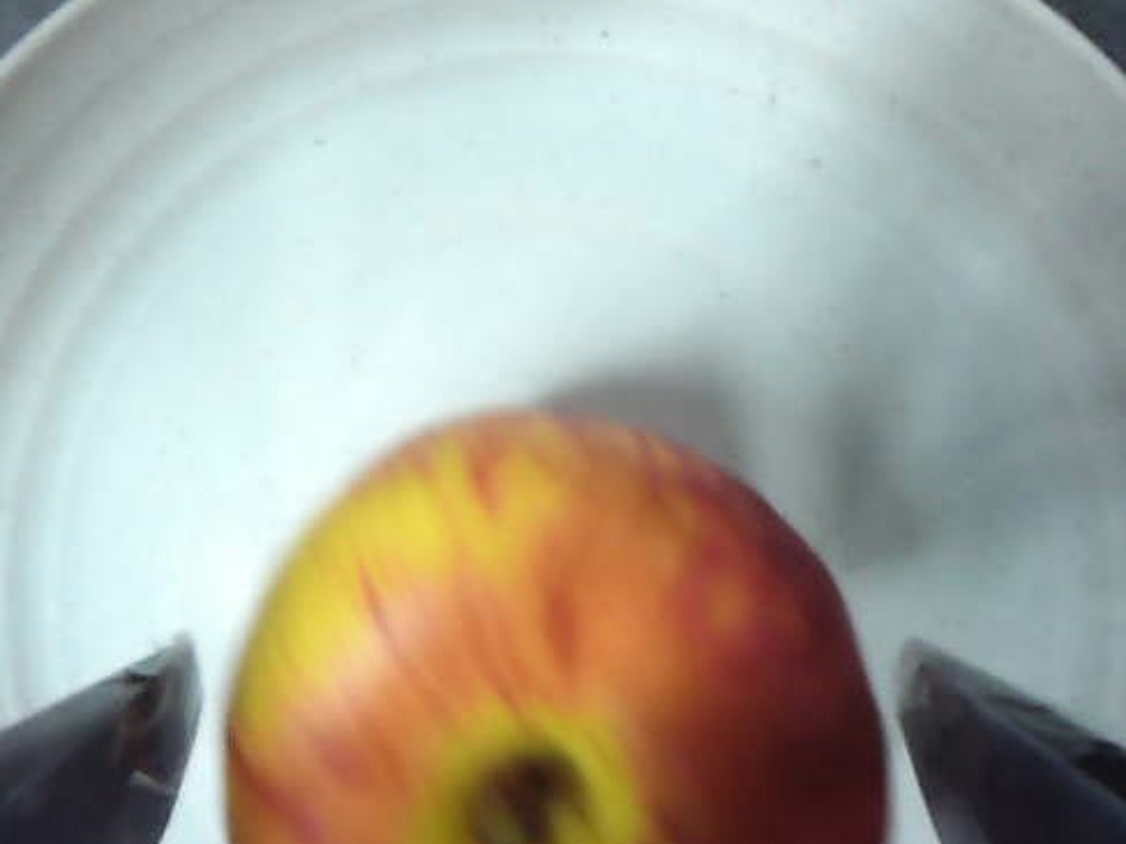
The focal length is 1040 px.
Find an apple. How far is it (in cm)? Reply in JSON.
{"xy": [552, 697], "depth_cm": 8.7}
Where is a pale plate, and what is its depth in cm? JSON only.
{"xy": [783, 194], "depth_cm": 14.4}
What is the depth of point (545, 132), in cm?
15.0
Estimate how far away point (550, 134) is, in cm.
15.0
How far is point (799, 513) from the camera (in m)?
0.151
